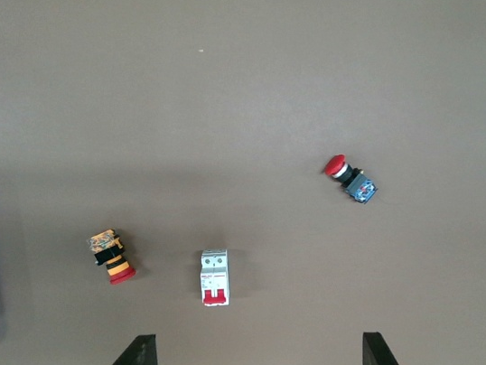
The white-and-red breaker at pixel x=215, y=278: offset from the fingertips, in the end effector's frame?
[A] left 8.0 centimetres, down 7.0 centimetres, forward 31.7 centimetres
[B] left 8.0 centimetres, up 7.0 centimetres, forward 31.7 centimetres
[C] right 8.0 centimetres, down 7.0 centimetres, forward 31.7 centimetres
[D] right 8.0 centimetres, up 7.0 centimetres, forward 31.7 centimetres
[A] left 8.0 centimetres, down 7.0 centimetres, forward 31.7 centimetres
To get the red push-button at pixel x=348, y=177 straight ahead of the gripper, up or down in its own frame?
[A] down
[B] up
[B] up
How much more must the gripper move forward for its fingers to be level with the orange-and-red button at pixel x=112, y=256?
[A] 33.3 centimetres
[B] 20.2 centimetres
[A] 33.3 centimetres
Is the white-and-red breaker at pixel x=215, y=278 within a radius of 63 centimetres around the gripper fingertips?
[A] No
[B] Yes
[B] Yes
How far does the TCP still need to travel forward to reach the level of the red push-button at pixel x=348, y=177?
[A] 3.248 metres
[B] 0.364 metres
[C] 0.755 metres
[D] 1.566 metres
[B] 0.364 metres
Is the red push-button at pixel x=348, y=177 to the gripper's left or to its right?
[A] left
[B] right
[B] right
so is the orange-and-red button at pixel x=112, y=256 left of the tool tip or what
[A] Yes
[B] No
[A] Yes
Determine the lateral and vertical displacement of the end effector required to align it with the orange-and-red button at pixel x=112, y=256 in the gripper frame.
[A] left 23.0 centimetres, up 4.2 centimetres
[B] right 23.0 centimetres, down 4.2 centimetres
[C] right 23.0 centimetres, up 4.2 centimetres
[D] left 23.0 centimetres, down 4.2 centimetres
[D] left 23.0 centimetres, down 4.2 centimetres
